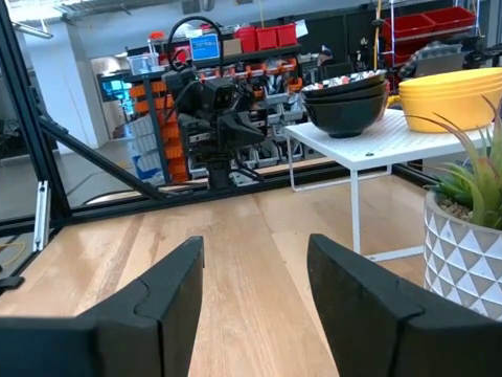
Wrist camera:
[request] Distance between end-effector fingertips and the bowls at 349,105? Reply in plain English.
[reply] It's 15.7 in.
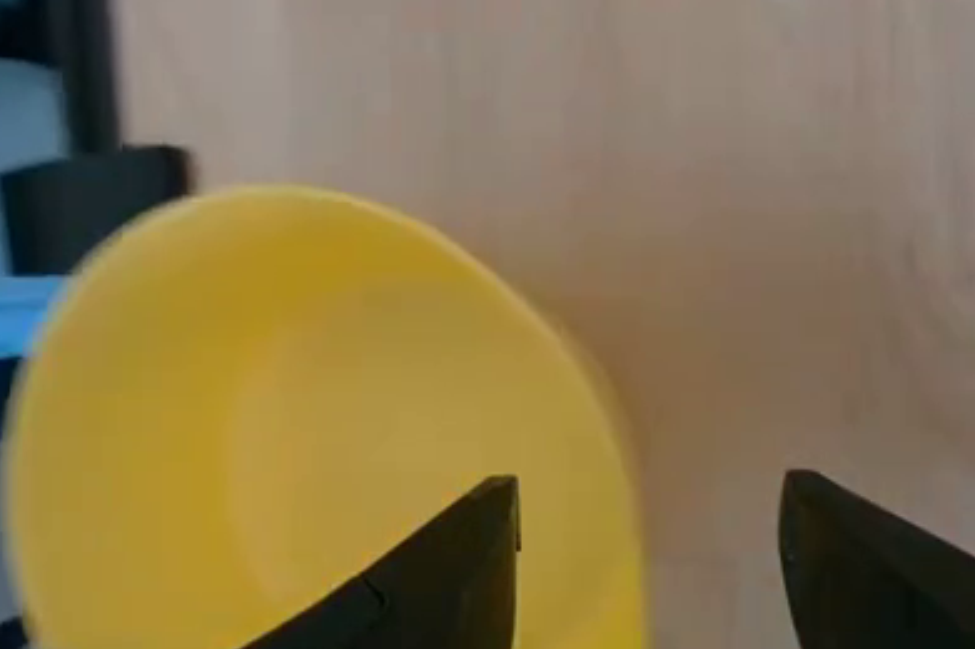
[request] Distance between end-effector fingertips and the yellow mini bowl at 300,450? Reply in plain English.
[reply] It's 3.8 in.
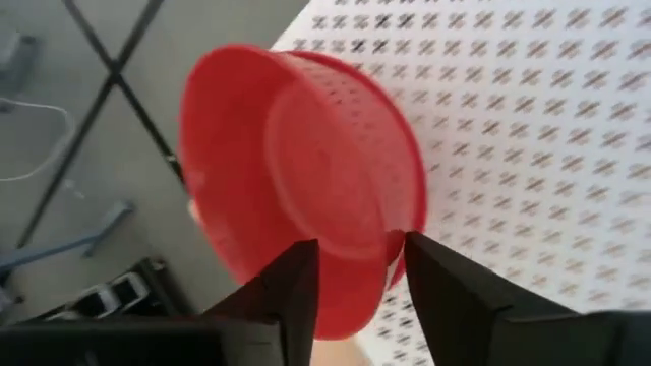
[request] Distance between end-effector fingertips and the glossy red mini bowl at 295,182? Reply in plain English.
[reply] It's 2.8 in.
